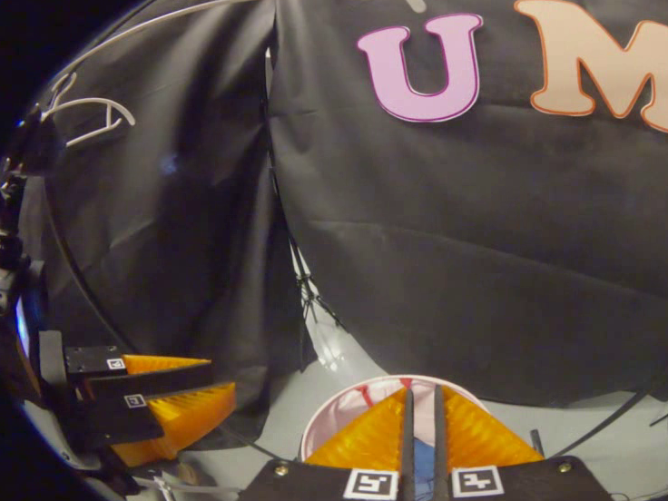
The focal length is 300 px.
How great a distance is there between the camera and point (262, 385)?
3.496ft

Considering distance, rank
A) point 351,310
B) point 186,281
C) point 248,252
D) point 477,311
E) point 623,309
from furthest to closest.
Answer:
point 351,310, point 248,252, point 186,281, point 477,311, point 623,309

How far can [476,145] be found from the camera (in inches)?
18.19

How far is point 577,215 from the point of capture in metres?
0.377

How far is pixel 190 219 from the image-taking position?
695mm

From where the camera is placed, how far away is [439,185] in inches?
21.98

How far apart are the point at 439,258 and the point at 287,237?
528mm

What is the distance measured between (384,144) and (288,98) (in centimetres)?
37.1

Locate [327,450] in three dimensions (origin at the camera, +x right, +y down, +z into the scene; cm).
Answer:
(-0.8, 7.2, 7.3)

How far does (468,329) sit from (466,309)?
8.0cm

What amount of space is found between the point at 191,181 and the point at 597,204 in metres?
0.894

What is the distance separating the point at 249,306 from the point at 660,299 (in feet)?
3.673

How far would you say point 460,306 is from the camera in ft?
2.220

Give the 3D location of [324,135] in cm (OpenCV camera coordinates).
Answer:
(-4.3, -33.8, 70.8)

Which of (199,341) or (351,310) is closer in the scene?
(199,341)

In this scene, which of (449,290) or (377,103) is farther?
(449,290)

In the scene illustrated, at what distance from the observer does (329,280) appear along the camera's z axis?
3.266ft

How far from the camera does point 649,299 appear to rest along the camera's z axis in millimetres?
306

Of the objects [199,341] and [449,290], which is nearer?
[449,290]

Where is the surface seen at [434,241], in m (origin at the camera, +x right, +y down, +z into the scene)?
(0.229, -0.025, 0.636)

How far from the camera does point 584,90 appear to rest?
26.2 cm

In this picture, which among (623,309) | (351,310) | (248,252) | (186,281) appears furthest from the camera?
(351,310)

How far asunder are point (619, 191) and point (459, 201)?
1.063 feet
